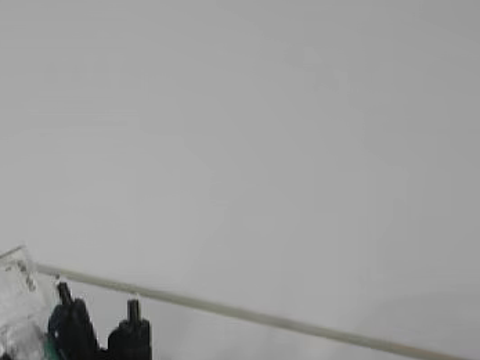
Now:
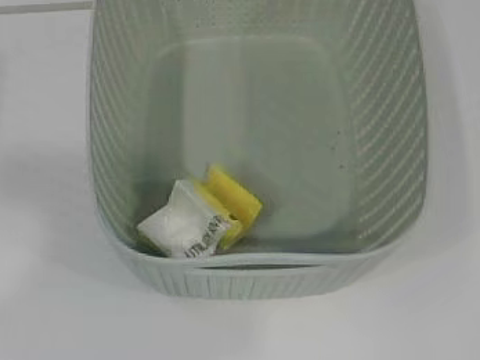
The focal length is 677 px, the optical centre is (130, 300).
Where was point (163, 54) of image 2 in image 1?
out of view
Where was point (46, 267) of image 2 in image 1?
out of view
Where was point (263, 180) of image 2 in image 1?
out of view
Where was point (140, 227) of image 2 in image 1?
out of view
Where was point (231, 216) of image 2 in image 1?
out of view
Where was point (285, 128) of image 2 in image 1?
out of view
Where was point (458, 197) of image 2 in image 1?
out of view
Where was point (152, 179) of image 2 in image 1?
out of view
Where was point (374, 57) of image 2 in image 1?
out of view
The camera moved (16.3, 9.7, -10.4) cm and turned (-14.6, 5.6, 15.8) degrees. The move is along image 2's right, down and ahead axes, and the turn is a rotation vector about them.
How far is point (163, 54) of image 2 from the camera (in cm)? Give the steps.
In image 1: out of view, so can't triangulate
Depth ~ 43.4 cm
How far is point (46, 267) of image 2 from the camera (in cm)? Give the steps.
In image 1: out of view, so can't triangulate
Depth ~ 40.4 cm
